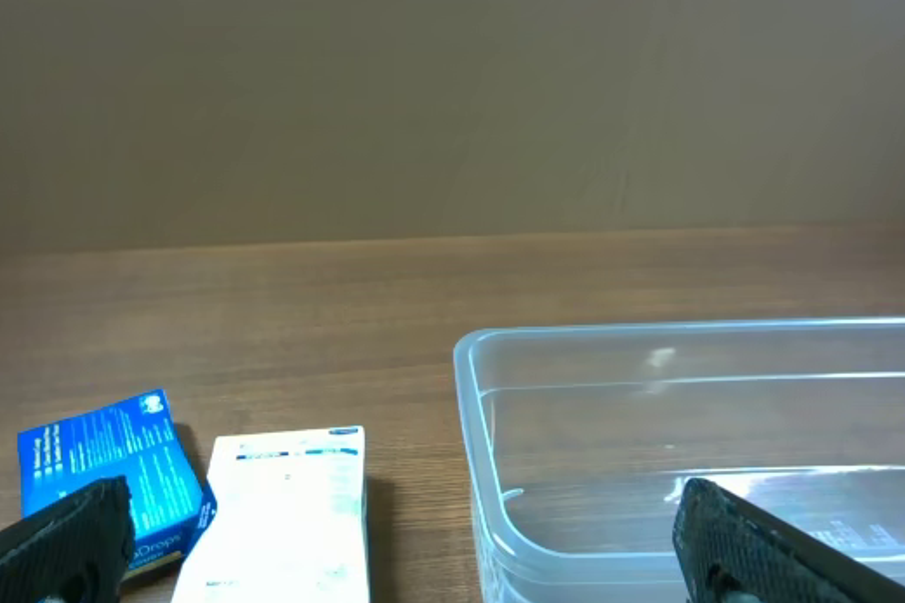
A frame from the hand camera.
Is the blue box at [115, 442] at a distance of more than 20 in from the gripper's fingertips, in a straight line? no
If the gripper stays perfectly still, does the white carton at [277, 560] have to move to the right to line up with it? yes
Which way in the image, up or down, should the robot move the white carton at [277, 560] to put it at the blue box at [115, 442]? up
